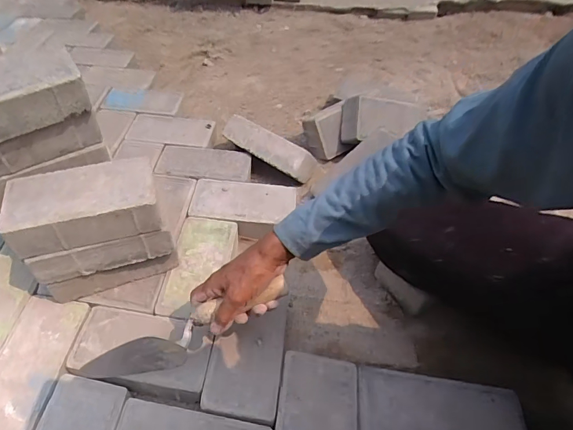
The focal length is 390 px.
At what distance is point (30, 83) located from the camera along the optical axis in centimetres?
45.9

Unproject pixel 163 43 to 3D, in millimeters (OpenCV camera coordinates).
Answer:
(-441, -612, 1338)

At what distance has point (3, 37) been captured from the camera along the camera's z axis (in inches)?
47.10

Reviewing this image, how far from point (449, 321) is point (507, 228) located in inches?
8.54

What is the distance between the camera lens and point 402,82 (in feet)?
4.426

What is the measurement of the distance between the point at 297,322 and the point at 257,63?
37.03 inches

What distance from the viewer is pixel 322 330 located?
0.690m

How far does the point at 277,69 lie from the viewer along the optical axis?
4.243ft

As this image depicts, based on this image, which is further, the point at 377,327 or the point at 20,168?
the point at 377,327

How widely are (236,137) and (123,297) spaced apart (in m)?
0.440

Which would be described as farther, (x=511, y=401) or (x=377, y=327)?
(x=377, y=327)

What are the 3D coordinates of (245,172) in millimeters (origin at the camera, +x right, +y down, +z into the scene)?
(-92, -93, 847)

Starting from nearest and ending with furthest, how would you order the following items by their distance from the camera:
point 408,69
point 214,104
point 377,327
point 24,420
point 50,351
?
point 24,420 → point 50,351 → point 377,327 → point 214,104 → point 408,69

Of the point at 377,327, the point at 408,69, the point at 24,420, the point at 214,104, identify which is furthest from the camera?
the point at 408,69

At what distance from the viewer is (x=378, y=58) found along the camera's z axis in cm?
142.5

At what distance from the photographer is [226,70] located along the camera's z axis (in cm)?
124.6

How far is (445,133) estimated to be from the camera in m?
0.425

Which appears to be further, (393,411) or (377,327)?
(377,327)

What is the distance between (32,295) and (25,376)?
0.450 feet

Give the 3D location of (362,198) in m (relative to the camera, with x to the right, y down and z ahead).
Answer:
(0.084, -0.019, 0.461)

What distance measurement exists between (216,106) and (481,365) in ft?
2.846

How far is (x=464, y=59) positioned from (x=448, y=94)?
0.326m

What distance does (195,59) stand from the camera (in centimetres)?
129.1
